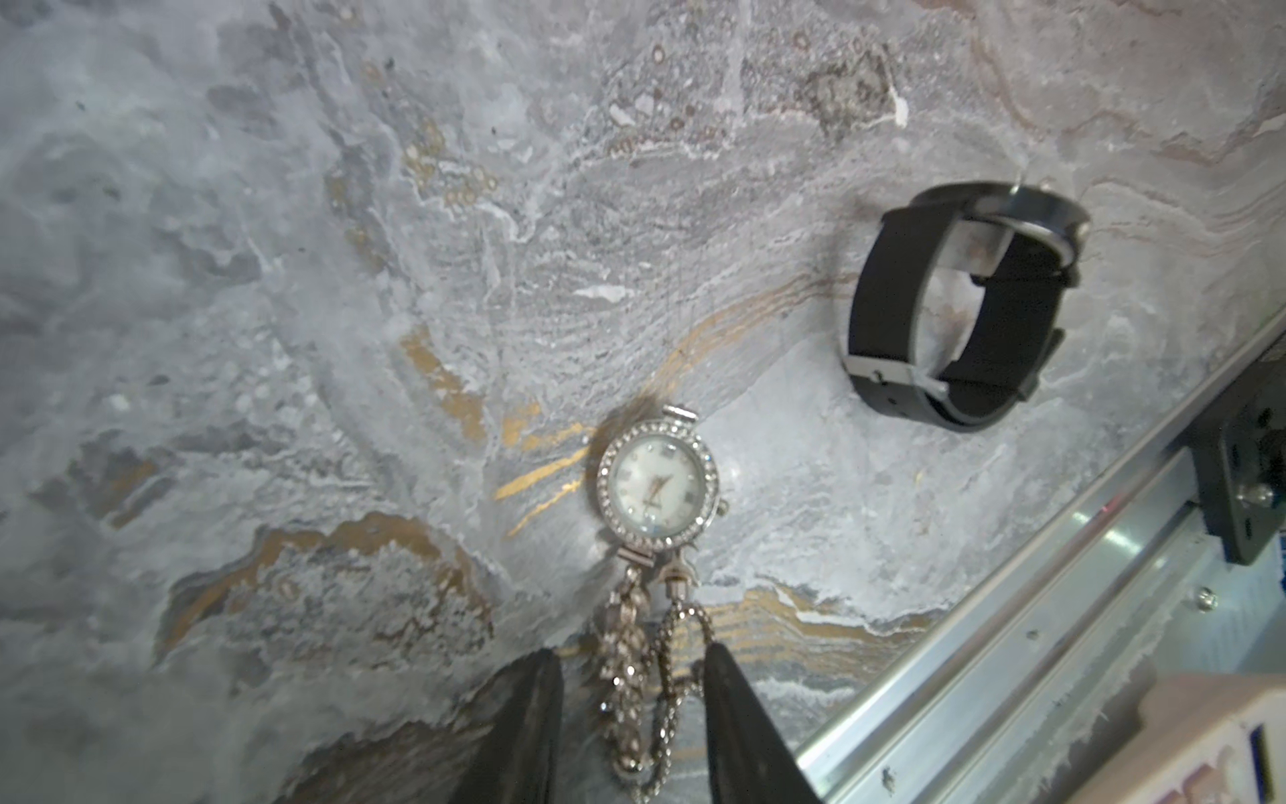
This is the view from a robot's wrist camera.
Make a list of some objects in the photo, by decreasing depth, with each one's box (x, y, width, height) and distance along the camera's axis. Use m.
1. black strap watch: [845, 182, 245, 249], 0.100 m
2. silver bracelet watch: [595, 405, 131, 397], 0.095 m

